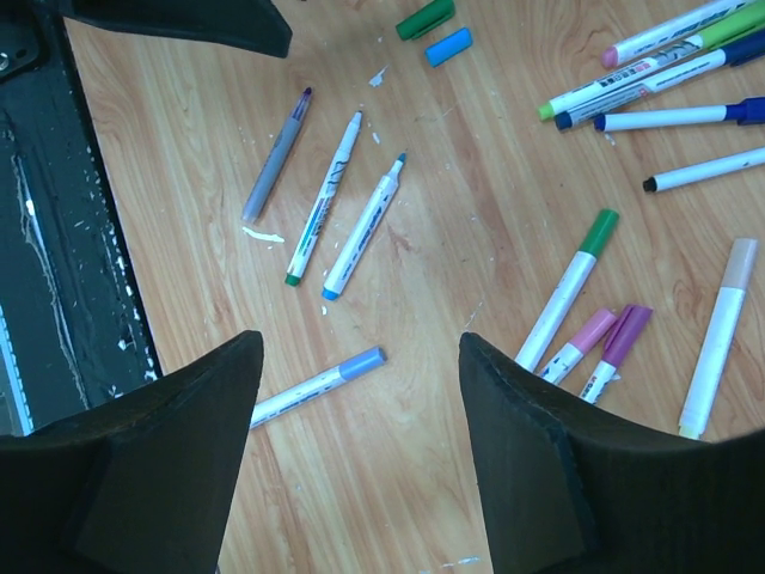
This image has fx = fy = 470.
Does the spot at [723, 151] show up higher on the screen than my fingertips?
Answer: Yes.
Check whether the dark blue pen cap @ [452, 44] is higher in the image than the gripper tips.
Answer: Yes.
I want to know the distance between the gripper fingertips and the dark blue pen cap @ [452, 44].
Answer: Roughly 24.5 cm.
